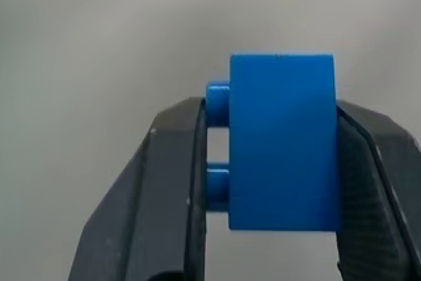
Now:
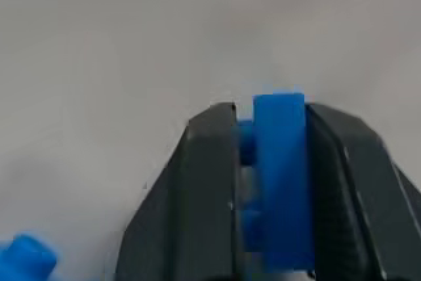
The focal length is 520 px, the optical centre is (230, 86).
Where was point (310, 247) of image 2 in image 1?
on the gripper
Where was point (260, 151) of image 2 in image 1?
on the gripper
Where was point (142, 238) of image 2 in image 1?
on the gripper
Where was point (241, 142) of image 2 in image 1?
on the gripper
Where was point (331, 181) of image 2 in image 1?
on the gripper
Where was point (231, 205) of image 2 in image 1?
on the gripper
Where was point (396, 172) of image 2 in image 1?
on the gripper
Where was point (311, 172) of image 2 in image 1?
on the gripper
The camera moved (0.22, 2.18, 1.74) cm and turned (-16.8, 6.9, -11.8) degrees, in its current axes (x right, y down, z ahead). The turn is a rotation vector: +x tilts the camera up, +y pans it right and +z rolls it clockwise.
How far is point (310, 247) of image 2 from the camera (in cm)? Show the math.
Same point in image 1: it moves with the camera, so can't triangulate
Depth by eye ≈ 8.4 cm
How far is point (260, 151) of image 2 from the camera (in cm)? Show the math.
Same point in image 1: it moves with the camera, so can't triangulate
Depth by eye ≈ 9.0 cm
